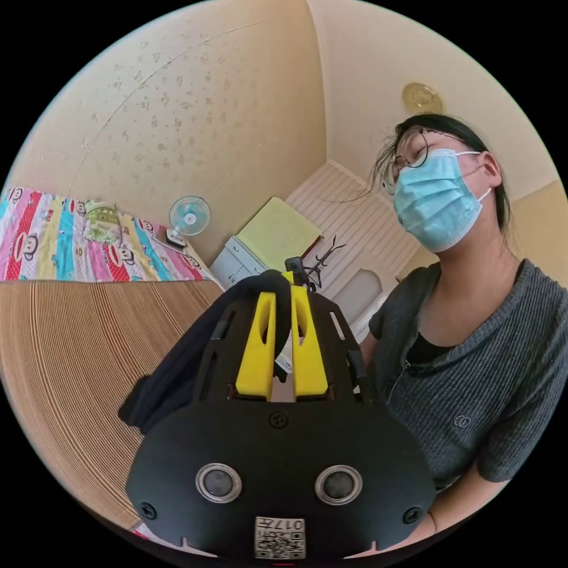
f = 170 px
The 3D distance between point (187,182) and point (374,235) comes to 8.2 feet.
Along the camera's viewing axis, point (374,235) is 7.5 feet out.
The distance from the camera to point (334,225) is 7.8 feet.
The estimated depth of point (245,204) from the camera is 6.3 feet.
Measured from the camera, point (207,286) is 3.8 feet away.
